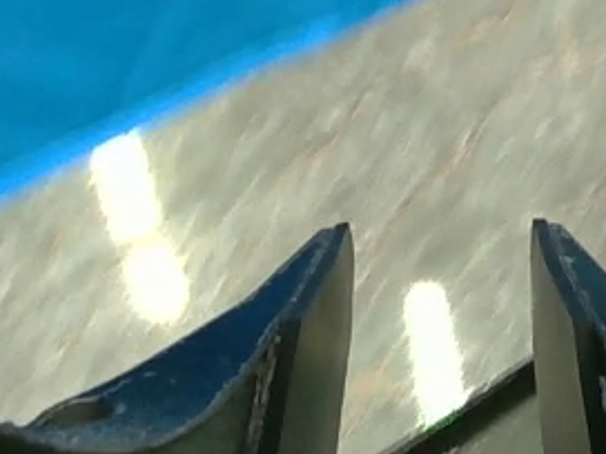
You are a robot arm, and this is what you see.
Measured from the camera, the farther of the spot at pixel 321,34 and the spot at pixel 562,274 is the spot at pixel 321,34.
Along the camera's viewing axis, the spot at pixel 546,210 is 388mm out.
Relative to the camera, the spot at pixel 65,65 sits at a depth of 259mm.
Measured from the camera, the spot at pixel 85,127 is 268mm away.
Seen from the camera, the spot at pixel 337,161 lies at a depth of 319mm.
